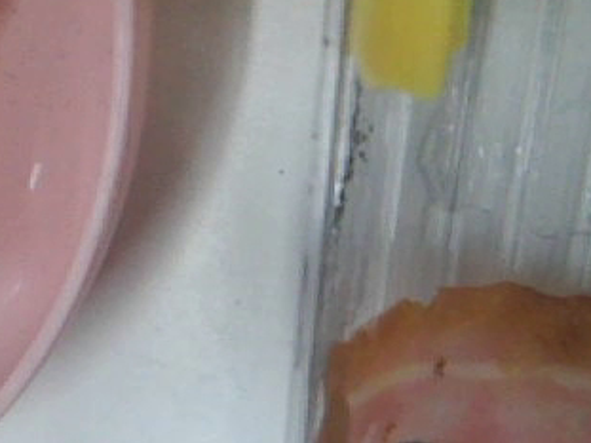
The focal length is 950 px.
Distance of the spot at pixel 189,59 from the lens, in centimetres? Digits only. 17.0
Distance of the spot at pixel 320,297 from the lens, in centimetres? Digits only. 17.4
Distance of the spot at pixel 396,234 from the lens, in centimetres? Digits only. 16.8
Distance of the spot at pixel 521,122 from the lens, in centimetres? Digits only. 16.0
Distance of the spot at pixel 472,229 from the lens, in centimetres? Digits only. 16.5
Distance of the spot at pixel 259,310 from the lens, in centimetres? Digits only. 17.7
